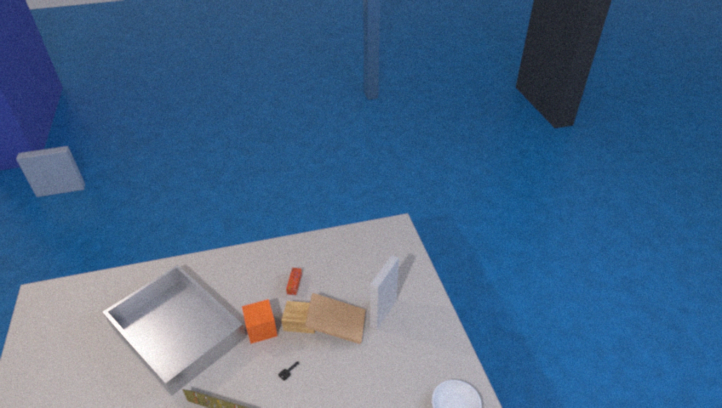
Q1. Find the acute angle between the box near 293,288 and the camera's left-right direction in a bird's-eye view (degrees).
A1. 83°

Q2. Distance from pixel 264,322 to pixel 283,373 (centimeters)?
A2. 10.8 cm

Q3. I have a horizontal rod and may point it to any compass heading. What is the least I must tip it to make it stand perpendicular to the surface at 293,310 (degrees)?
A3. 90°

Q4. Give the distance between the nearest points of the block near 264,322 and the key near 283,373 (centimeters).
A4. 7.7 cm

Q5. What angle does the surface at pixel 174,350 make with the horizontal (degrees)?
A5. 0°

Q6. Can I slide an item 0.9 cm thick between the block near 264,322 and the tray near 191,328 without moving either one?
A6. No

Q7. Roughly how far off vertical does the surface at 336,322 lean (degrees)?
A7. 69°

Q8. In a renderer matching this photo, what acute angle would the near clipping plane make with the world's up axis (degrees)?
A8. 42°

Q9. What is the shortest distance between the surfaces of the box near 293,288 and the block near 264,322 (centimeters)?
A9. 6.4 cm

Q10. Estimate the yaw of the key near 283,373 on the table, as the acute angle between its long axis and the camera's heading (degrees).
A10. 43°

